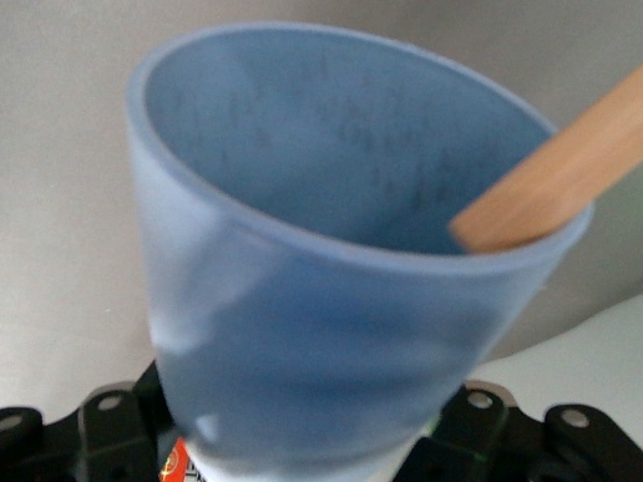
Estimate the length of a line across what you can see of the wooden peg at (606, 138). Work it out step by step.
Physical size ≈ 1.3 cm
Edge pixels: (585, 112), (632, 170)
Size in pixels = √((632 - 585)² + (170 - 112)²) = 75 px
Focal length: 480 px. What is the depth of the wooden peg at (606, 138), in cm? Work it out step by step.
Distance = focal length · physical size / size in pixels = 480 · 1.3 / 75 = 8.3 cm
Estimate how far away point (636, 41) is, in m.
0.423
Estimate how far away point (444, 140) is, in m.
0.133
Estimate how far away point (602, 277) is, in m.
0.732
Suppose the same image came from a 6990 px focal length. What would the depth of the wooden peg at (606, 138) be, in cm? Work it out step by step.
Distance = focal length · physical size / size in pixels = 6990 · 1.3 / 75 = 121.2 cm
